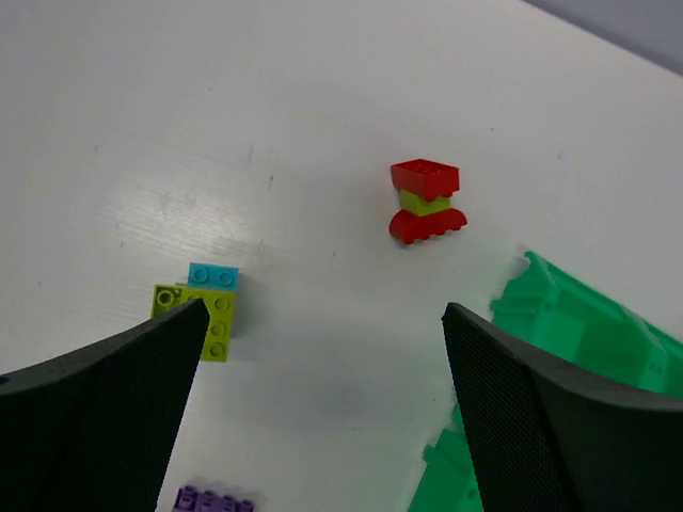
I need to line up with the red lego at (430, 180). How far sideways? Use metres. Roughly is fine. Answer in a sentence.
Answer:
The lateral offset of the red lego at (430, 180) from the gripper fingertips is 0.07 metres to the right.
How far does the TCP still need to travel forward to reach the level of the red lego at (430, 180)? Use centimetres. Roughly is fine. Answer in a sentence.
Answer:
Along the gripper's pointing direction, the red lego at (430, 180) lies ahead of the fingertips by 18 centimetres.
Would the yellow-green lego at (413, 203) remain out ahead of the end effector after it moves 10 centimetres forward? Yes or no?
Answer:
Yes.
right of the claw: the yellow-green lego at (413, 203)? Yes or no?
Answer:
Yes.
